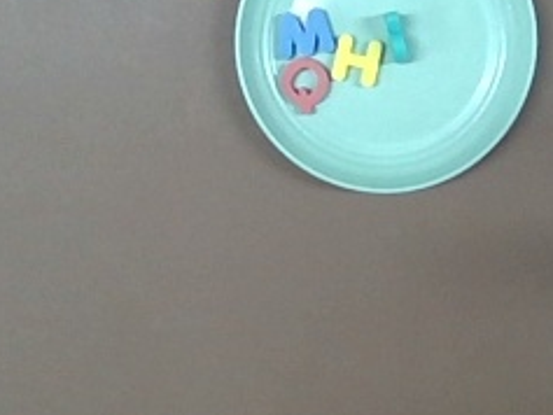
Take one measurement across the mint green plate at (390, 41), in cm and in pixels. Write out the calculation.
Physical size ≈ 20.0 cm
Edge pixels: (236, 41), (535, 41)
Size in pixels = 535 − 236 = 299 px
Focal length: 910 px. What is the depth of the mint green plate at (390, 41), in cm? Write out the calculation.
Distance = focal length × physical size / size in pixels = 910 × 20.0 / 299 = 60.9 cm
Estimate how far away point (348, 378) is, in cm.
66.1
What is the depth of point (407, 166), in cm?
62.2
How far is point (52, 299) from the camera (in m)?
0.657
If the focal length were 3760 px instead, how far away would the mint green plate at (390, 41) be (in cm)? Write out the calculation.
Distance = focal length × physical size / size in pixels = 3760 × 20.0 / 299 = 251.5 cm
